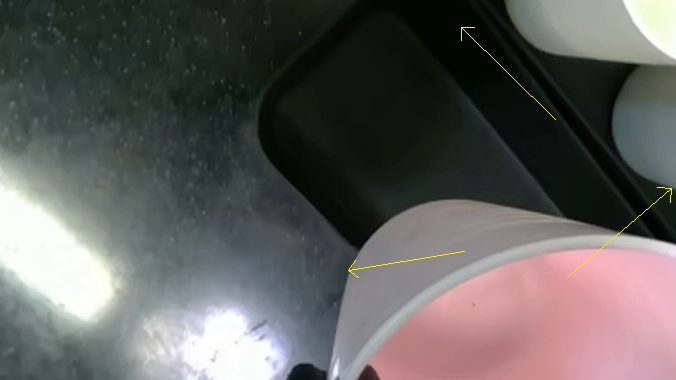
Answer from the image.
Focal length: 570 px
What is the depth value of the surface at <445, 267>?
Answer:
91 millimetres
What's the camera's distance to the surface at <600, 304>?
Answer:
135 millimetres
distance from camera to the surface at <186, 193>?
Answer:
233 millimetres
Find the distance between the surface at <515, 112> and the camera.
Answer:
251 millimetres
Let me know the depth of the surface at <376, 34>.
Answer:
242 millimetres
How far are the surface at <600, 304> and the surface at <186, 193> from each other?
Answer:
159 millimetres
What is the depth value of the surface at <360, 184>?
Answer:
247 millimetres
